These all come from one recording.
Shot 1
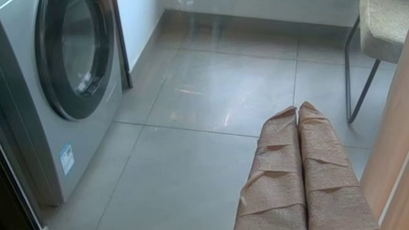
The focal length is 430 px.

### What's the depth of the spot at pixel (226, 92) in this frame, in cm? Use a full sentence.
In camera coordinates, the spot at pixel (226, 92) has a depth of 155cm.

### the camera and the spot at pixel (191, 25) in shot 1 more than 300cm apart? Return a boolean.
False

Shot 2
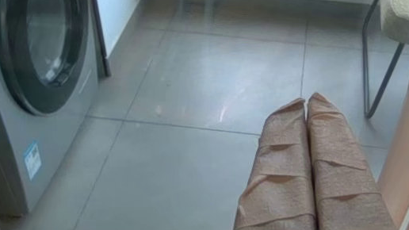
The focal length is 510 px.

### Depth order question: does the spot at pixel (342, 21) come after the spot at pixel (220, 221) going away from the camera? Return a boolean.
True

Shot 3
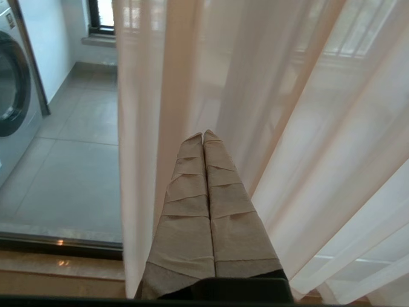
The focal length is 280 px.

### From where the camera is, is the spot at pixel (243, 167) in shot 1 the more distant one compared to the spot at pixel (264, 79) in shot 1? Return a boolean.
False

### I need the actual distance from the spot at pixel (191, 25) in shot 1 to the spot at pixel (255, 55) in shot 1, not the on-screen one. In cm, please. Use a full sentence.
The spot at pixel (255, 55) in shot 1 lies at a distance from the spot at pixel (191, 25) in shot 1 of about 33cm.

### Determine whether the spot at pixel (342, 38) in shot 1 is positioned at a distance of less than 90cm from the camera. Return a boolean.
False

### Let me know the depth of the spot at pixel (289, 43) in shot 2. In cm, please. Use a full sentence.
The distance between the lens and the spot at pixel (289, 43) in shot 2 is 165cm.

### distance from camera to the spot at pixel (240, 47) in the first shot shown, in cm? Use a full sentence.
The distance from the camera to the spot at pixel (240, 47) in the first shot shown is 172cm.

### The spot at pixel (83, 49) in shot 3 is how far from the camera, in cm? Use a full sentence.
The depth of the spot at pixel (83, 49) in shot 3 is 160cm.

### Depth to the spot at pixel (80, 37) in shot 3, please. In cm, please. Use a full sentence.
Measured from the camera, the spot at pixel (80, 37) in shot 3 is 156cm away.

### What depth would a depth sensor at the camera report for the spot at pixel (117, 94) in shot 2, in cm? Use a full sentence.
The spot at pixel (117, 94) in shot 2 appears at a camera distance of 156cm.

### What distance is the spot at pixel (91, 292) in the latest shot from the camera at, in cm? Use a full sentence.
Looking through the camera, the spot at pixel (91, 292) in the latest shot is about 95cm away.

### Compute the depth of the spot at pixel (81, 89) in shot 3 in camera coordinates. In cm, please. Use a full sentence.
Relative to the camera, the spot at pixel (81, 89) in shot 3 sits at a depth of 158cm.

